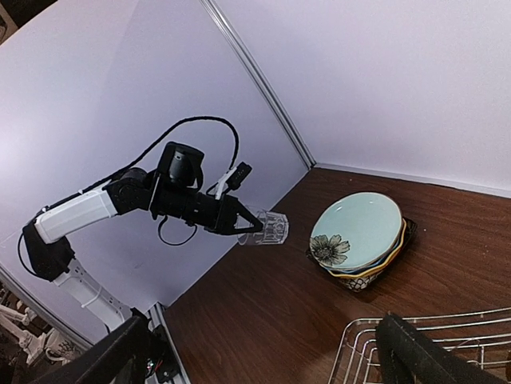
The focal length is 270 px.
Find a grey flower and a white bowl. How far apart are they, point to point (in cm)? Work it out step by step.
Grey flower: pixel (327, 251), depth ≈ 52.0 cm
White bowl: pixel (359, 228), depth ≈ 51.9 cm
Difference in the image plane ≈ 8.0 cm
Depth difference = 52.0 − 51.9 = 0.1 cm
Straight-line distance = √(difference in the image plane² + depth difference²) = √(8.0² + 0.1²) = 8.0 cm
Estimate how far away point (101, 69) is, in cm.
61.0
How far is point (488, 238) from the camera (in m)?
0.369
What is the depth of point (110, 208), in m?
0.410
